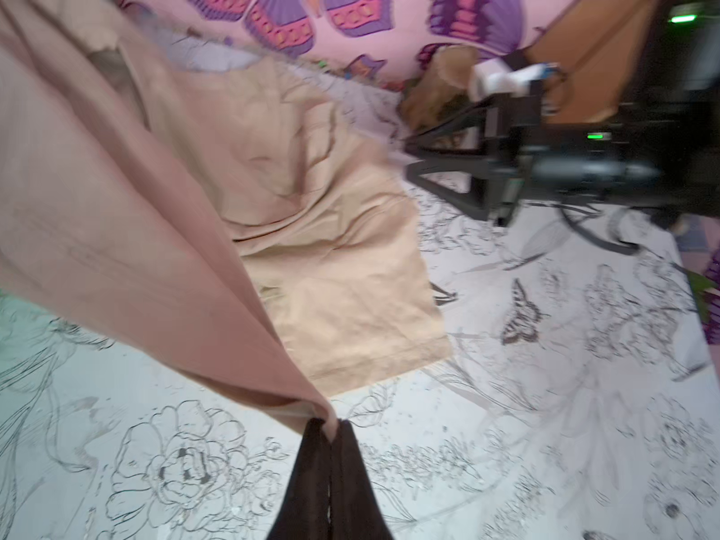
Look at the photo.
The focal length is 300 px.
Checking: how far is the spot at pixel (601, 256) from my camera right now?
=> 51.0 centimeters.
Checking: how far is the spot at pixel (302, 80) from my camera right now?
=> 38.3 centimeters.
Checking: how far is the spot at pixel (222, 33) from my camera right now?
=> 38.8 centimeters.
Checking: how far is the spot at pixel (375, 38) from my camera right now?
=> 41.2 centimeters.
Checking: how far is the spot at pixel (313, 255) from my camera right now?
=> 31.7 centimeters.
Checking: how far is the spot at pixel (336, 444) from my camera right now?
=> 8.2 centimeters.
